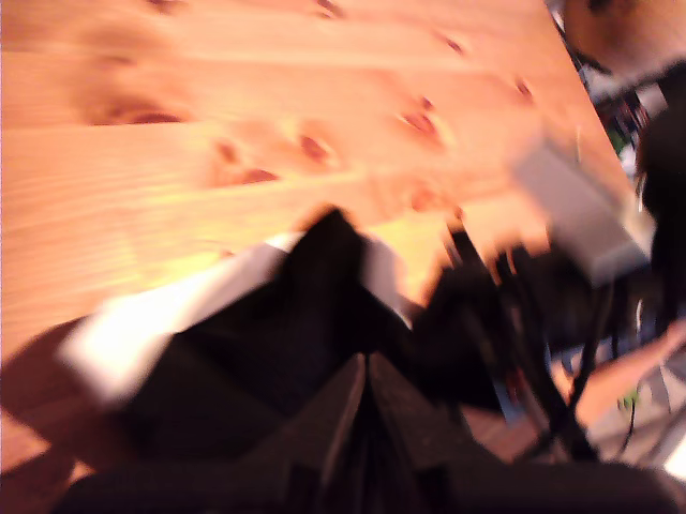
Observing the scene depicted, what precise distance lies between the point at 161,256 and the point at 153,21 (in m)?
0.17

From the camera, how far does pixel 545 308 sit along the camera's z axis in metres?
0.22

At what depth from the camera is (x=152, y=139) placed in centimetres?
30.1

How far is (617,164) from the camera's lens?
2.164 feet

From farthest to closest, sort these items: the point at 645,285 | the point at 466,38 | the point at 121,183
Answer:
the point at 466,38 > the point at 121,183 > the point at 645,285

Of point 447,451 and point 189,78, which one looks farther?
point 189,78

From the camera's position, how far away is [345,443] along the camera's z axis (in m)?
0.09

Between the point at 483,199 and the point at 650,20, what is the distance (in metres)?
0.56

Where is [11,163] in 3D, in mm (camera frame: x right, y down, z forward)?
(-179, -54, 253)

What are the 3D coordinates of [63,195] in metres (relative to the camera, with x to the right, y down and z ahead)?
(-0.157, -0.039, 0.262)

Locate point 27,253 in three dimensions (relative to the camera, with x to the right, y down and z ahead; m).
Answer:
(-0.164, -0.007, 0.244)

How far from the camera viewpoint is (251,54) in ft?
1.20

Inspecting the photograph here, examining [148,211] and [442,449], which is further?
[148,211]

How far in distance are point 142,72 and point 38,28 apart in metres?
0.06

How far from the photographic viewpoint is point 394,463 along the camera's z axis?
0.09 m

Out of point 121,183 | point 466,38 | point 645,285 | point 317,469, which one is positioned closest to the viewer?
point 317,469

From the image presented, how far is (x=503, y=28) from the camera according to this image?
1.960 feet

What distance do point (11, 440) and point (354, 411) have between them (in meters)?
0.20

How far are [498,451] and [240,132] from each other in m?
0.30

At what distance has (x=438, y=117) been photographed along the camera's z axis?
471 mm

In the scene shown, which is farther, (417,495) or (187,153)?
(187,153)

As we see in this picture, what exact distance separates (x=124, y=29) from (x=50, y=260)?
16.4 cm

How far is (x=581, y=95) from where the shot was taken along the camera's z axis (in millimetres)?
662
